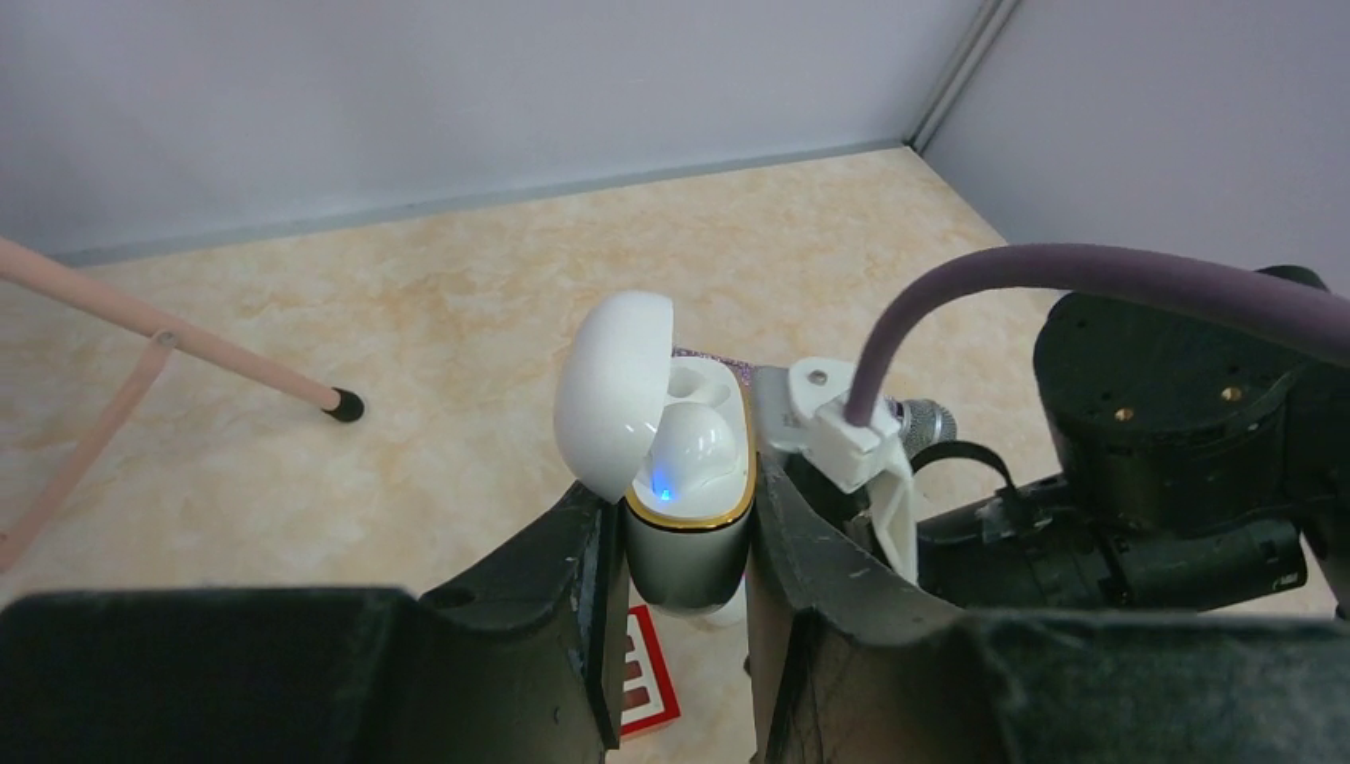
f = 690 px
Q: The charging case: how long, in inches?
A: I make the charging case about 2.1 inches.
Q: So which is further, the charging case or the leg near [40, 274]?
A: I think the leg.
